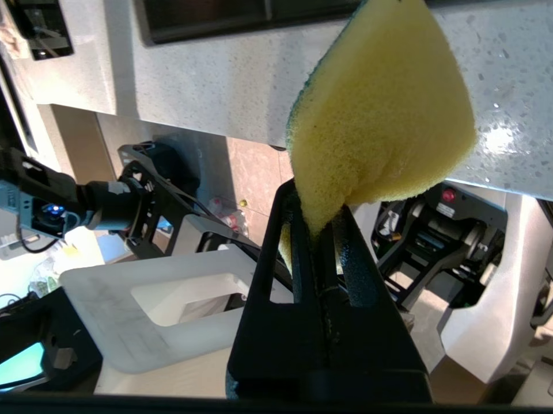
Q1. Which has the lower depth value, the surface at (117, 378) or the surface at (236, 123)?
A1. The surface at (117, 378).

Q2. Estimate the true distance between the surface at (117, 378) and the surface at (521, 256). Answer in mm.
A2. 872 millimetres.

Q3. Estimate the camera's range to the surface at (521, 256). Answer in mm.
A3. 834 millimetres.

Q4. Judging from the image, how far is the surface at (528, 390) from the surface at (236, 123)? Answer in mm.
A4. 1202 millimetres.

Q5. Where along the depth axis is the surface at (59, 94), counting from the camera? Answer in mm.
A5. 885 millimetres.

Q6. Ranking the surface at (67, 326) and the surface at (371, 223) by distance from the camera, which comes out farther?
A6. The surface at (371, 223).

